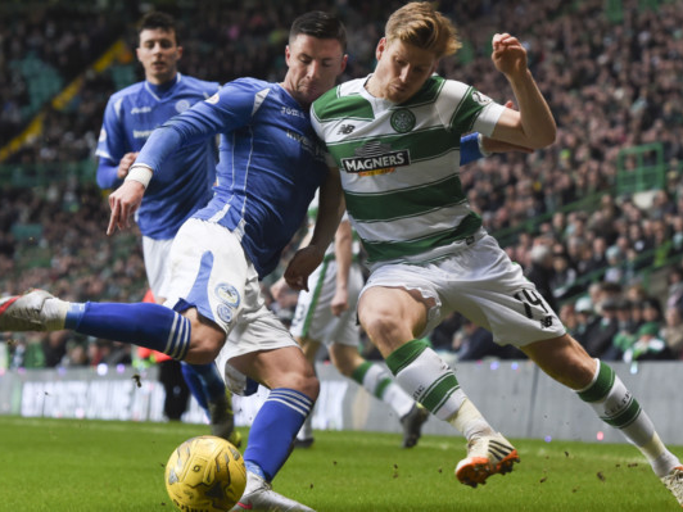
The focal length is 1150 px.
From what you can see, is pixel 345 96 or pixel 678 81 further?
pixel 678 81

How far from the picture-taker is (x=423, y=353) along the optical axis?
183 inches

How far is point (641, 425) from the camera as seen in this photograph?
5232 mm

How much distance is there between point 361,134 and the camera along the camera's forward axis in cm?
496

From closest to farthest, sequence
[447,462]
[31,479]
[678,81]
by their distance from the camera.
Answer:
[31,479] < [447,462] < [678,81]

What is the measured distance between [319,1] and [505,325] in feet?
95.5

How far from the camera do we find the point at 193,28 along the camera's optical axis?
112 feet

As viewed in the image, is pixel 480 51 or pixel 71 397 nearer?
pixel 71 397

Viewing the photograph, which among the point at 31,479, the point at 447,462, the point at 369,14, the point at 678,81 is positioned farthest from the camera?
the point at 369,14

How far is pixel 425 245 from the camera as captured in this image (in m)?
5.02

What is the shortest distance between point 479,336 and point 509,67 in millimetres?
8570

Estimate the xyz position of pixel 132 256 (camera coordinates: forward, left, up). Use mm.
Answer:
(25065, 4521, 0)

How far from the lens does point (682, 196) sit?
561 inches

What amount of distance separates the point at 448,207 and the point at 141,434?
782cm

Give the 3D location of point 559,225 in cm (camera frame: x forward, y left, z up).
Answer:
(1573, -297, 42)

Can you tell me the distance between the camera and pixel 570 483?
6.55 m

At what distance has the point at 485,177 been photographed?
19.8 metres

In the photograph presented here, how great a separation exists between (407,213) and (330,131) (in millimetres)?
498

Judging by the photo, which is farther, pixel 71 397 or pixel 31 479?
pixel 71 397

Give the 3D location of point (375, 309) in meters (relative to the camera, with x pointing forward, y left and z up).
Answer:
(4.72, -0.14, -0.22)

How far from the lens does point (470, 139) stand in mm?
5232

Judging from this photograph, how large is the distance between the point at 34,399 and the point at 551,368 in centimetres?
1514

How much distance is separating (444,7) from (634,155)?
41.3ft
